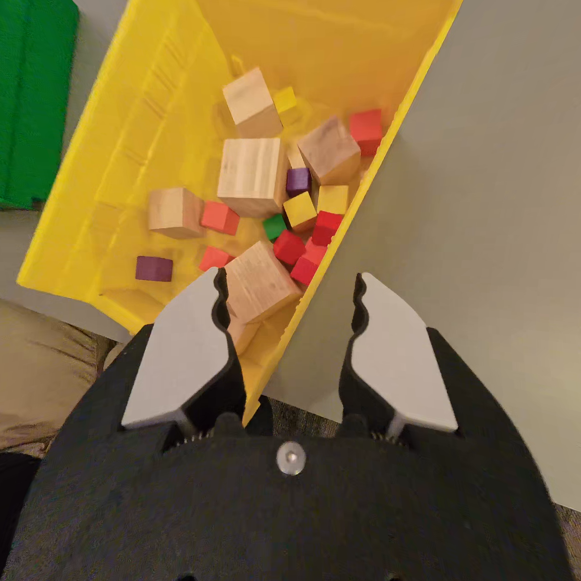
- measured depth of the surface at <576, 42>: 197 mm
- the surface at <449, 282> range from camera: 212 mm
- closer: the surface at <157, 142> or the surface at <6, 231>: The surface at <157, 142>
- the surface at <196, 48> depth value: 220 mm
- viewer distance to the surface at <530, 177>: 201 mm
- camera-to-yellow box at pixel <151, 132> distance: 220 mm
